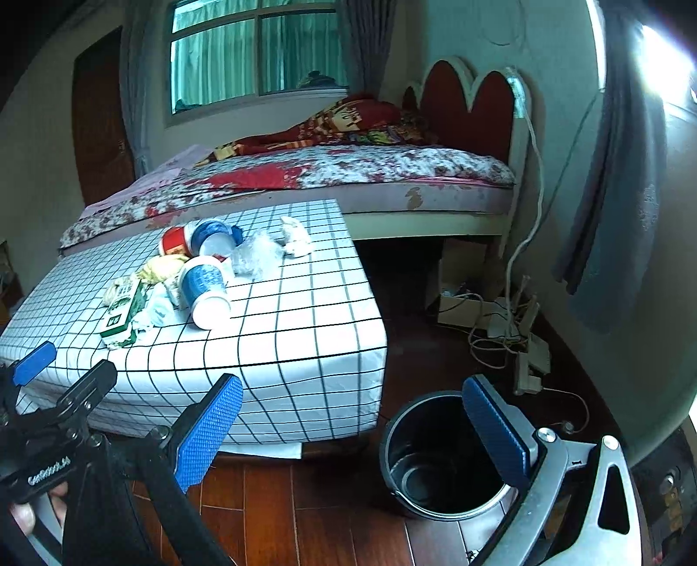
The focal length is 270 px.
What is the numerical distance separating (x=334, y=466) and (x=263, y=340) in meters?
0.434

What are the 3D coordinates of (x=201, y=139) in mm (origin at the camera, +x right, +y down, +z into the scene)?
(-1193, -1285, 1616)

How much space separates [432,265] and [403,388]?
2.050 ft

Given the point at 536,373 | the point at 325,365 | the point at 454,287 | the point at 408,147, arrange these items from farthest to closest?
1. the point at 408,147
2. the point at 454,287
3. the point at 536,373
4. the point at 325,365

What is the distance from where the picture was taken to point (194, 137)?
159.0 cm

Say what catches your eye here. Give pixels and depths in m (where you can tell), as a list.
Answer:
- wooden floor (305, 501): 0.471 m
- power strip (520, 370): 0.665 m
- black bin (436, 457): 0.524 m
- white checked cloth (305, 331): 0.296 m
- curtain (610, 196)

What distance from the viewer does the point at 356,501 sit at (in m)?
0.473

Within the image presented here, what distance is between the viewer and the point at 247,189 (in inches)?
27.59

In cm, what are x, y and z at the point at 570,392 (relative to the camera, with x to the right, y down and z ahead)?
(71.9, 30.0, 61.5)

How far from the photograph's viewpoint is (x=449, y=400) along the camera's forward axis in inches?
17.25

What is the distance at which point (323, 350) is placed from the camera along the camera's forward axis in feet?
0.938

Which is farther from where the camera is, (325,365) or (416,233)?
(416,233)

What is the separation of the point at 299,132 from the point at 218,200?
1.096 m

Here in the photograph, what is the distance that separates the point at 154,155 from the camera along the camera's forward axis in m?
1.553

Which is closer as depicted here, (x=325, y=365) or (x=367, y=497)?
(x=325, y=365)

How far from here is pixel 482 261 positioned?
998mm

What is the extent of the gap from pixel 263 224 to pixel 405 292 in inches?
25.91

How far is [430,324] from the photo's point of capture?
91.7cm
